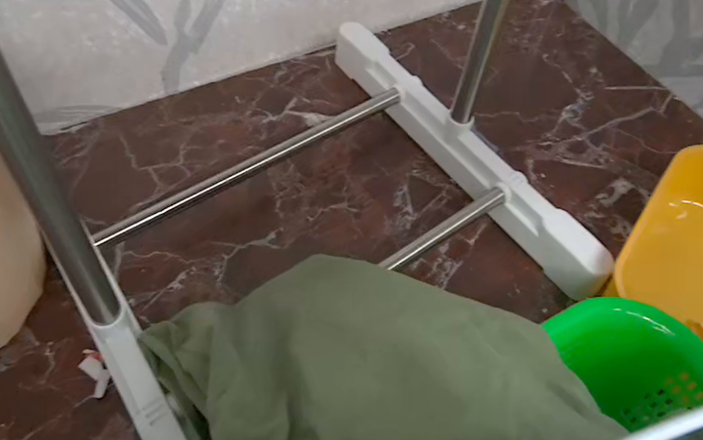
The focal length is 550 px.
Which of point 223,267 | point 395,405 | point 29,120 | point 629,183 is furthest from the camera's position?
point 629,183

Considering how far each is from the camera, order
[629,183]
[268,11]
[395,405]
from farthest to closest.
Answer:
[268,11] → [629,183] → [395,405]

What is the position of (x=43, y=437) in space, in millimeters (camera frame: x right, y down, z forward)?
(-228, 151, 400)

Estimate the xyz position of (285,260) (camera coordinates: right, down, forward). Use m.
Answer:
(-0.062, 0.036, 0.509)

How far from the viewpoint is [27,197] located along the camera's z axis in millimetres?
289

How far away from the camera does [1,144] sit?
0.849 ft

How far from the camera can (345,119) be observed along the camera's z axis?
1.875ft

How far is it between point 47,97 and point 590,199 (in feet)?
1.913

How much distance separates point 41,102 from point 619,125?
64.9 centimetres

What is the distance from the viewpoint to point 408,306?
1.259 ft

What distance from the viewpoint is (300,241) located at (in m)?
0.524

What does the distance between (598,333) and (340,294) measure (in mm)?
188

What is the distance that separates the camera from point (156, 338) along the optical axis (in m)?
0.399

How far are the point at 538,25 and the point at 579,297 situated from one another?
41.3 cm

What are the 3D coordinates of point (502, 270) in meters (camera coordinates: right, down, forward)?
(0.143, 0.046, 0.525)

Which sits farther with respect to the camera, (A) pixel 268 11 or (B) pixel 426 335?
(A) pixel 268 11

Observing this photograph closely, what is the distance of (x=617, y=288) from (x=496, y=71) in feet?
1.122

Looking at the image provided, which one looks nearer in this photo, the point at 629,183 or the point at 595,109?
the point at 629,183

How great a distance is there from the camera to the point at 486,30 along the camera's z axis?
1.563ft

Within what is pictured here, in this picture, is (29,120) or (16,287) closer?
(29,120)

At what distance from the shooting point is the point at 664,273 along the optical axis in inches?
21.01

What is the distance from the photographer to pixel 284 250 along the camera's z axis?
20.30 inches

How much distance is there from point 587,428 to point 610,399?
0.466ft
